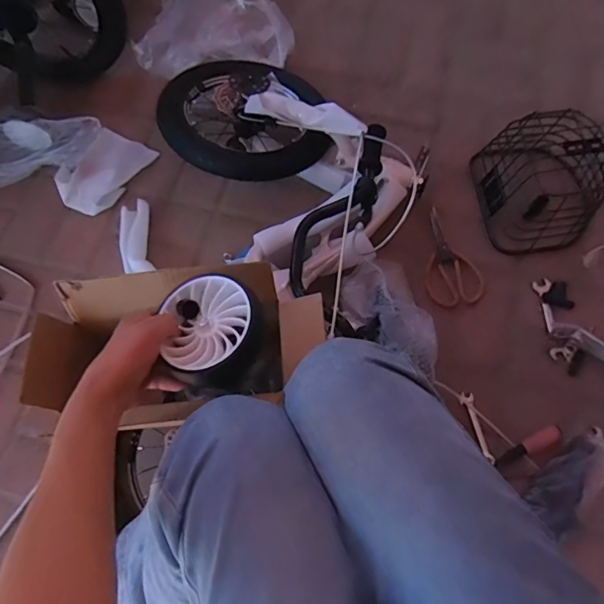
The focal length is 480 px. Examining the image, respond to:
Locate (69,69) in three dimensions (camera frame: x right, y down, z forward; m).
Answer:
(-0.477, -0.477, 0.992)

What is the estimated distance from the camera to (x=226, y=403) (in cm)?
40.7

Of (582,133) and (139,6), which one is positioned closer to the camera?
(582,133)

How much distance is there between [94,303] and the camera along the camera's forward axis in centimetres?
56.1

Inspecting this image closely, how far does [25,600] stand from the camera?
0.262 meters

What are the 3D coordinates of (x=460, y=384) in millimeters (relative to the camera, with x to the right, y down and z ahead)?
(288, 150, 877)

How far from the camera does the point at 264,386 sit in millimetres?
637

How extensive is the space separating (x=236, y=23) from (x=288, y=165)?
36.9 cm

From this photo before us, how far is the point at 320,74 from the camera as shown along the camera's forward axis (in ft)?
3.396

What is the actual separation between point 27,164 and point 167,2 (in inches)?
17.93

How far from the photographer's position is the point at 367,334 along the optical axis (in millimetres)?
772

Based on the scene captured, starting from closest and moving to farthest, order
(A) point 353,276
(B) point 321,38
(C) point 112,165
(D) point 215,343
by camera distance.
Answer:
(D) point 215,343 < (A) point 353,276 < (C) point 112,165 < (B) point 321,38

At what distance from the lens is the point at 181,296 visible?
1.578 ft

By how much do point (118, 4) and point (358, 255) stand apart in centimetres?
69.0

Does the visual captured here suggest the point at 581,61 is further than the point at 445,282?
Yes

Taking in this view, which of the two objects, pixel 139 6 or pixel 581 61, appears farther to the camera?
pixel 581 61

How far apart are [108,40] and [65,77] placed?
0.117 meters

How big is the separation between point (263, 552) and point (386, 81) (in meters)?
0.995

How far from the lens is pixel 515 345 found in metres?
0.866

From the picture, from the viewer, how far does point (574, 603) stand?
342mm

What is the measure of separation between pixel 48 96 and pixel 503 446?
3.570 feet

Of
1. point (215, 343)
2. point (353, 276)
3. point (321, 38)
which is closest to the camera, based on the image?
point (215, 343)

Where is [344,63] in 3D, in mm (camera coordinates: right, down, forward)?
(95, -530, 1075)
